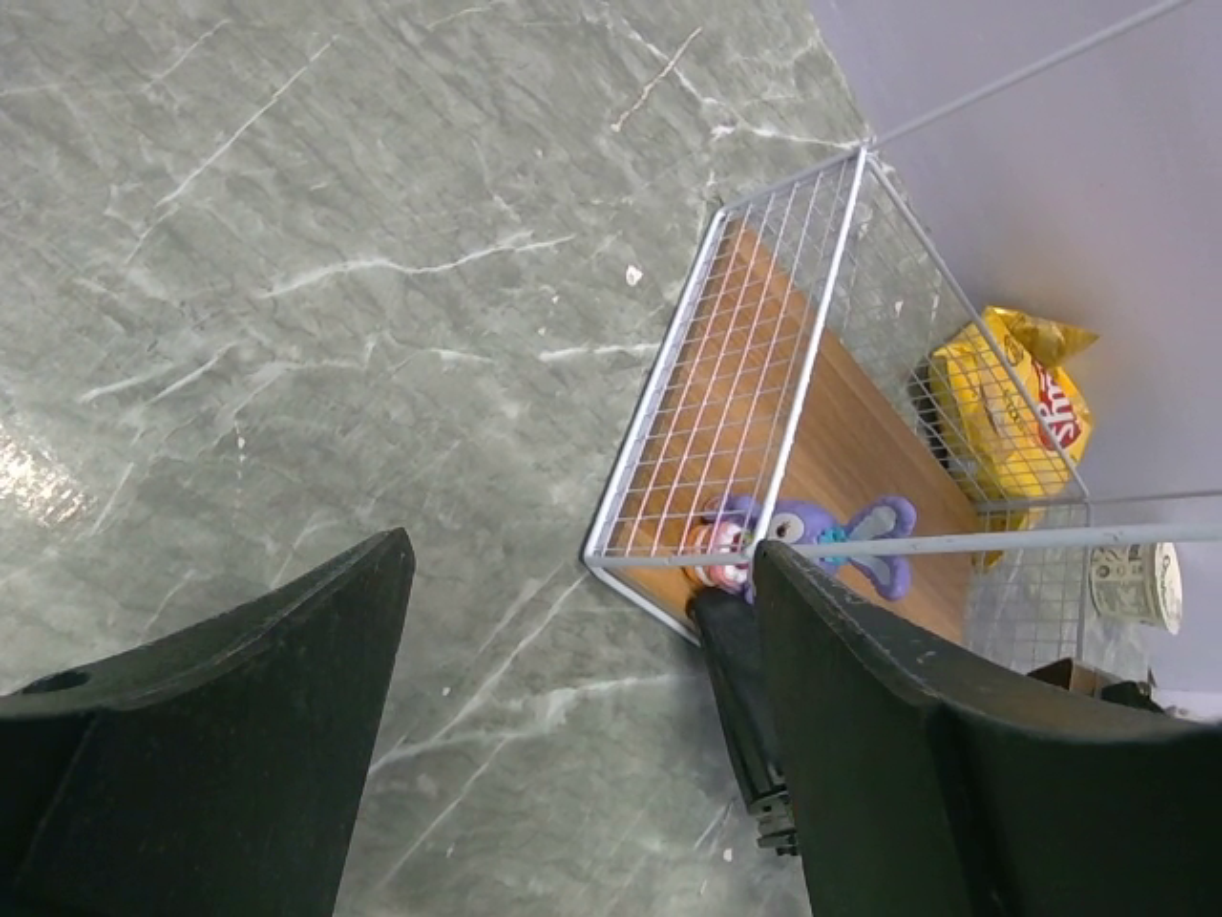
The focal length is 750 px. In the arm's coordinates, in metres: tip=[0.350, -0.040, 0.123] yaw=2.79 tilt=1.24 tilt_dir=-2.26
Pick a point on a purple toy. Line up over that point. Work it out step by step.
Purple toy: at (799, 524)
Where the gripper would land: (338, 576)
Error right in the picture ≈ 0.155 m
Error up in the picture ≈ 0.027 m
Picture right, in the arm's axes = (cos(yaw), sin(yaw)) = (cos(2.79), sin(2.79)) = (-0.939, 0.344)
Picture up, in the arm's axes = (-sin(yaw), cos(yaw)) = (-0.344, -0.939)
Move = error right × picture right + error up × picture up = 0.155 × (-0.939, 0.344) + 0.027 × (-0.344, -0.939) = (-0.155, 0.028) m
New position = tip + move = (0.350, -0.040) + (-0.155, 0.028) = (0.195, -0.012) m
Length of the move = √((-0.155)² + 0.028²) = 0.158 m
Lined up before the move (within 0.02 m)? 0.158 ≥ 0.02, so no
